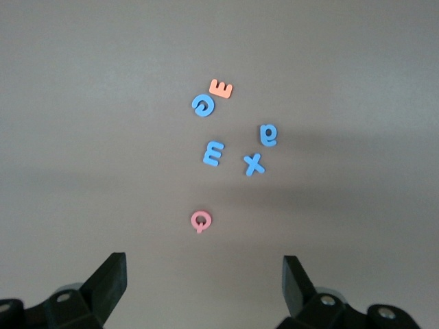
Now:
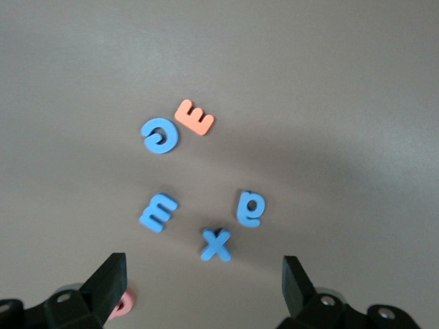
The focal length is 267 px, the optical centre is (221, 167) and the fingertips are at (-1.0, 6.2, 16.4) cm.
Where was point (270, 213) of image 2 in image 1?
[281, 135]
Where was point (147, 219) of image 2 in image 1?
[208, 159]
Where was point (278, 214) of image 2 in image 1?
[287, 135]
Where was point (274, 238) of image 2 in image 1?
[288, 150]
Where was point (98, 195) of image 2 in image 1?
[174, 152]
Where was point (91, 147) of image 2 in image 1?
[163, 123]
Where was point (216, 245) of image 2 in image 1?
[253, 164]
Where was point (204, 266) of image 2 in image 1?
[249, 181]
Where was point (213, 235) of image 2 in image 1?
[250, 158]
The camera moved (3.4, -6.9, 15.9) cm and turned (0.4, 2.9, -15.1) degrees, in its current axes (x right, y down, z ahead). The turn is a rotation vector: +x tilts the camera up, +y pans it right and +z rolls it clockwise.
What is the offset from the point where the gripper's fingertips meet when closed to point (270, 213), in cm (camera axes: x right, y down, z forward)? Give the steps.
Same point in image 1: (281, 135)
Lens distortion: small
With the camera's turn undone = (281, 135) rotated by (-0.4, -2.9, 15.1) degrees = (273, 152)
Shift in y = 152 − 213 = -61 px
Pixels from centre = 152 − 167 = -15 px
Depth = (focal length × move down − pixels from centre × move ahead) ÷ shift = (267 × (-6.9) − (-15) × 15.9) ÷ (-61) = (-1842.3 − (-238.5)) ÷ (-61) = -1603.8 ÷ (-61) = 26.3 cm
Right of the camera = (x − centre x) × depth ÷ focal length = (270 − 221) × 26.3 ÷ 267 = 4.8 cm
Down from the camera = (y − centre y) × depth ÷ focal length = (213 − 167) × 26.3 ÷ 267 = 4.5 cm
From the fingertips = (right, down, depth) − fingertips = (4.8, 4.5, 26.3) − (-1.0, 6.2, 16.4) = (5.8, -1.7, 9.9) cm
Between the fingers? no
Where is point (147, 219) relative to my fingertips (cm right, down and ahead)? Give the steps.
Same point in image 1: (208, 159)
Lens distortion: small
With the camera's turn undone = (208, 159) rotated by (-0.4, -2.9, 15.1) degrees = (197, 156)
Shift in y = 156 − 219 = -63 px
Pixels from centre = 156 − 167 = -11 px
Depth = (focal length × move down − pixels from centre × move ahead) ÷ shift = (267 × (-6.9) − (-11) × 15.9) ÷ (-63) = (-1842.3 − (-174.9)) ÷ (-63) = -1667.4 ÷ (-63) = 26.5 cm
Right of the camera = (x − centre x) × depth ÷ focal length = (147 − 221) × 26.5 ÷ 267 = -7.3 cm
Down from the camera = (y − centre y) × depth ÷ focal length = (219 − 167) × 26.5 ÷ 267 = 5.2 cm
From the fingertips = (right, down, depth) − fingertips = (-7.3, 5.2, 26.5) − (-1.0, 6.2, 16.4) = (-6.3, -1.0, 10.1) cm
Between the fingers? no
